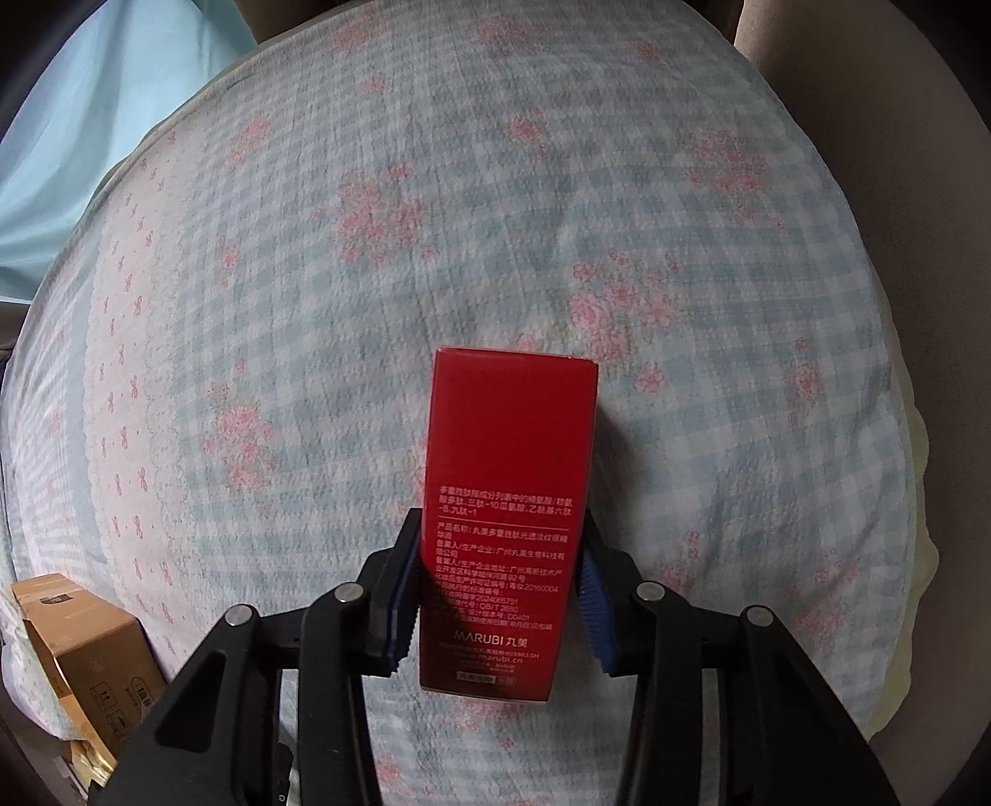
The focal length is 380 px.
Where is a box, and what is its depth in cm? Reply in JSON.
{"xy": [511, 418], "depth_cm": 9.0}
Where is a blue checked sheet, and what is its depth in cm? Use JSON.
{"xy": [404, 180], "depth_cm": 14.3}
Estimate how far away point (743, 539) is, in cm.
11.7
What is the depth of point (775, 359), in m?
0.12
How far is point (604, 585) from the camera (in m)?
0.08
